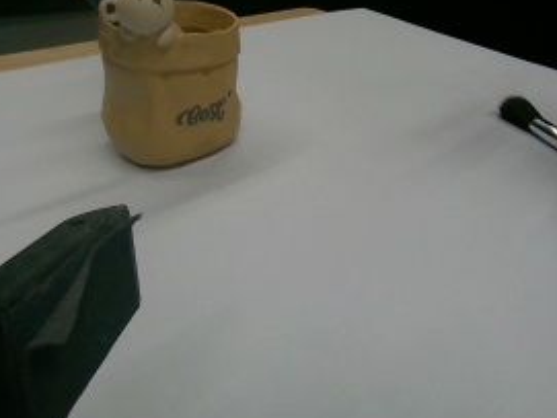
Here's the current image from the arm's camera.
In this image, the depth of the cup seen at (167, 87) is roughly 0.240 meters.
Ranking the spot at (282, 188) and the spot at (239, 349) by depth, the farther comes out as the spot at (282, 188).
From the lens, the spot at (99, 157) is about 0.278 meters away.
The spot at (270, 266) has a depth from the camera of 0.211 meters.
Measured from the camera, the spot at (373, 97) is 0.378 meters away.
The photo places the spot at (255, 180) at a depth of 0.268 meters.
